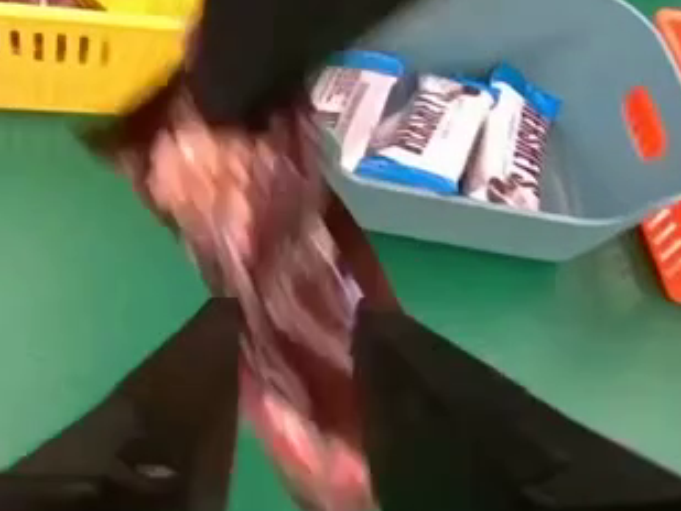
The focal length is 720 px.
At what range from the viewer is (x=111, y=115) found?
24.7cm

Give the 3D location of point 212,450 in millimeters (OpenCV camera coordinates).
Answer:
(-13, 20, 73)

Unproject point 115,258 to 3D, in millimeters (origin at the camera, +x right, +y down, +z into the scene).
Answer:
(-72, 1, 221)

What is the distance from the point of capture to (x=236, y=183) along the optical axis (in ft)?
0.363

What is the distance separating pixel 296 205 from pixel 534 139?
20.2 centimetres

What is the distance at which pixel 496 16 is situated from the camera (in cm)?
29.5

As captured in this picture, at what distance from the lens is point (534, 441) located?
0.225 ft

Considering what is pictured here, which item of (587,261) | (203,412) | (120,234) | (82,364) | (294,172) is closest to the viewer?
(203,412)

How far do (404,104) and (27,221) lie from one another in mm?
151

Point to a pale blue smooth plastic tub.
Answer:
(644,190)

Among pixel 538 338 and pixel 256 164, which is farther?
pixel 538 338

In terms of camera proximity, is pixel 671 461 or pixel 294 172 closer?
pixel 294 172

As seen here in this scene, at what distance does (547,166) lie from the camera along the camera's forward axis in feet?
1.006

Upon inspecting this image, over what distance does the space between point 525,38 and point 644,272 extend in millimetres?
104

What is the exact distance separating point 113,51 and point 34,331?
89 millimetres

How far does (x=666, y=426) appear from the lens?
267 millimetres

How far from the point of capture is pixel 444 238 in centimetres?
26.0

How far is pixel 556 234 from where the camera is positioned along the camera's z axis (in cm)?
25.7
